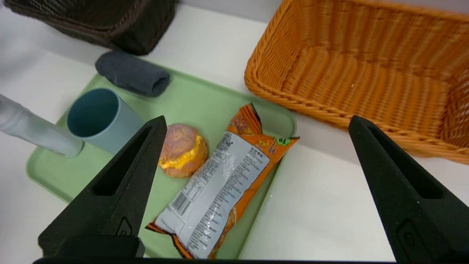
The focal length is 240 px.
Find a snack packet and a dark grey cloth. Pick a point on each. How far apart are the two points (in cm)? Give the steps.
Snack packet: at (204, 211), depth ≈ 27.9 cm
Dark grey cloth: at (136, 75), depth ≈ 38.3 cm
Difference in the image plane ≈ 22.3 cm
Depth difference = 38.3 - 27.9 = 10.4 cm
Distance = √(difference in the image plane² + depth difference²) = √(22.3² + 10.4²) = 24.6 cm
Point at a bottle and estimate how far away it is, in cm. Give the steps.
Position in the image: (22, 125)
Edge pixels: (30, 142), (42, 118)
Apparent size = √((42 - 30)² + (142 - 118)²) = 27 px
Actual size ≈ 3.6 cm
Depth = focal length · actual size / apparent size = 240 · 3.6 / 27 = 32.0 cm
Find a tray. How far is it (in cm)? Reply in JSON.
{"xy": [198, 103], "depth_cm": 39.9}
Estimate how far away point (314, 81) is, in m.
0.376
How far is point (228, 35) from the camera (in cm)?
45.8
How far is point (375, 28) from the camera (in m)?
0.341
